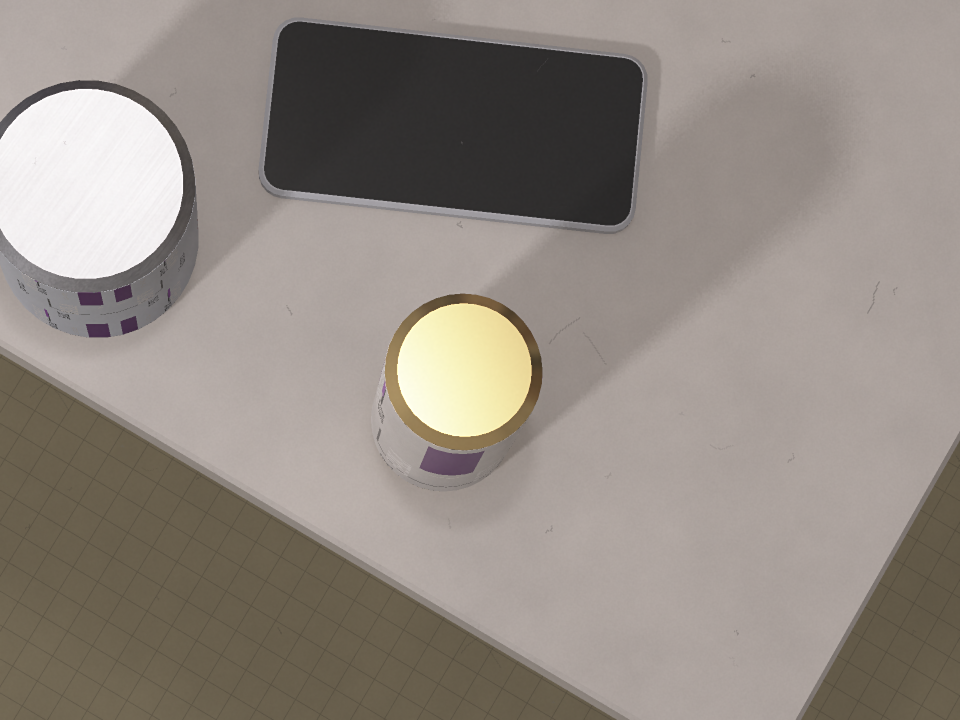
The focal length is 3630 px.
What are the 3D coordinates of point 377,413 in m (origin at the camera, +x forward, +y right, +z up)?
(1.284, -0.036, -0.019)

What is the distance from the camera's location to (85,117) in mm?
1239

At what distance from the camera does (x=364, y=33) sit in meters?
1.354

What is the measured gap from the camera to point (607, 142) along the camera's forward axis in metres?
1.354

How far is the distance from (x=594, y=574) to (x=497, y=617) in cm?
3.9

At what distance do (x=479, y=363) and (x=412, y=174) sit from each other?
155 millimetres

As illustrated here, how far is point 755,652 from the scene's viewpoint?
1.338m

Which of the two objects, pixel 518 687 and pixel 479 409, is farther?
pixel 518 687

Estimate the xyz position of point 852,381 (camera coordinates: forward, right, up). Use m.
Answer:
(1.355, 0.139, -0.008)

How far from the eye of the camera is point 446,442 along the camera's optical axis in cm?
120.9

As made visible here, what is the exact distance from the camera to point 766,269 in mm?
1359

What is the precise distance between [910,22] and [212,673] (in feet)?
2.381

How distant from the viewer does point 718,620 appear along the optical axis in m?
1.339

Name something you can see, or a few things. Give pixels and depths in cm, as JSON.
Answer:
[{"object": "phone", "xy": [453, 126], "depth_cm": 135.1}]

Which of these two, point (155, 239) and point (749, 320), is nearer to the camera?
point (155, 239)

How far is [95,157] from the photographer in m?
1.237

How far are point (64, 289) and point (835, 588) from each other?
31.4cm

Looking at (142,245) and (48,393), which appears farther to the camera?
(48,393)
